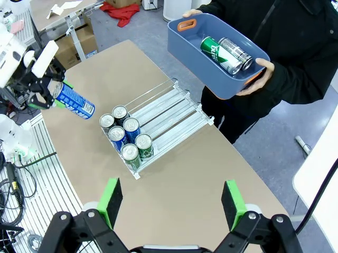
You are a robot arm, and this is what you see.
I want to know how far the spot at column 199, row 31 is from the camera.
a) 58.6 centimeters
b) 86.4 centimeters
a
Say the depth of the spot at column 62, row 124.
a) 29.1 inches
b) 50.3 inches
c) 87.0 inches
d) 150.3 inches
a
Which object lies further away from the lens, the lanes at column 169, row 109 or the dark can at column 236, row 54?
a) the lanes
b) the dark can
a
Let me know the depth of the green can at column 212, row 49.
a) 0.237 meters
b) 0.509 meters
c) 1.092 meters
b
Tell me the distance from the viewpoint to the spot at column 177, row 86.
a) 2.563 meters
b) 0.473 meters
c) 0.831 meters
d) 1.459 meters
c
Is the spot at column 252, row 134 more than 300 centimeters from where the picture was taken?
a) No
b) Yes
a
